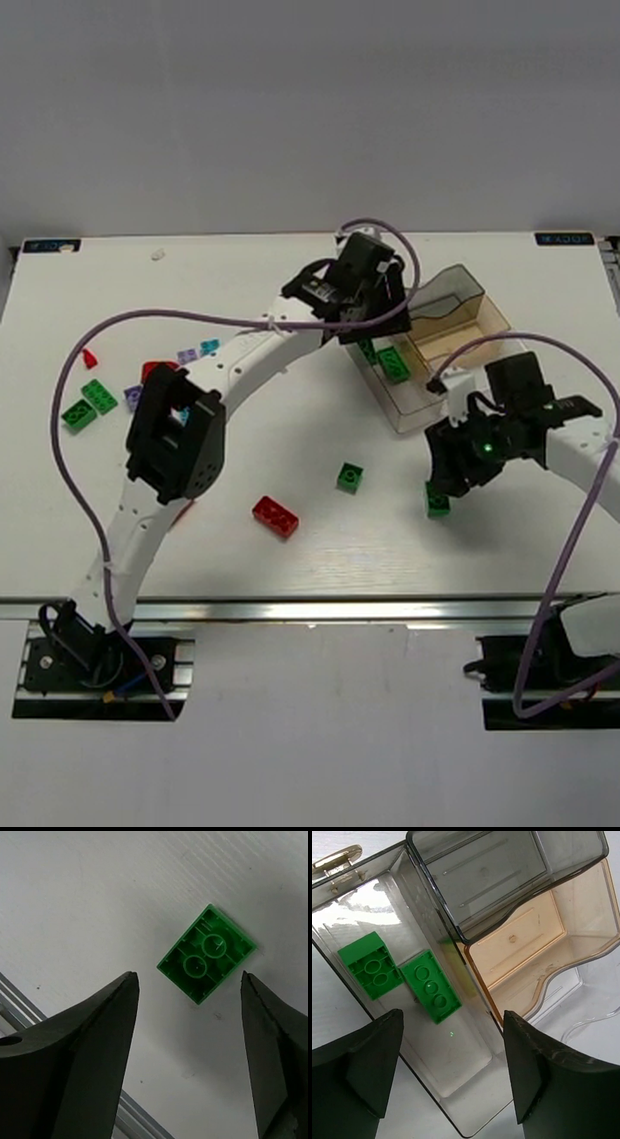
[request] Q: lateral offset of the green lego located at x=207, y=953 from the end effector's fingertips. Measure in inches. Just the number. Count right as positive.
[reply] 0.3
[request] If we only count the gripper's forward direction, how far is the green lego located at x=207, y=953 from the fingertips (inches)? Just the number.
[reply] 1.0
